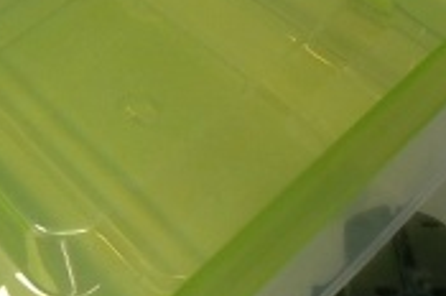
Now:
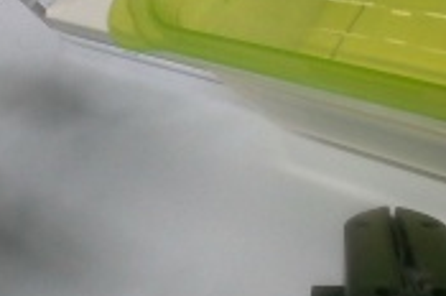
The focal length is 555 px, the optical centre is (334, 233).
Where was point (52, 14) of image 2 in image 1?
out of view
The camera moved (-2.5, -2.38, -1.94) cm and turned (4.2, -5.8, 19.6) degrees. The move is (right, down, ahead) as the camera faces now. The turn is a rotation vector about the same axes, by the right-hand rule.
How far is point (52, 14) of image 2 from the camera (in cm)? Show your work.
Match in image 1: out of view, so can't triangulate
Depth ≈ 24.2 cm
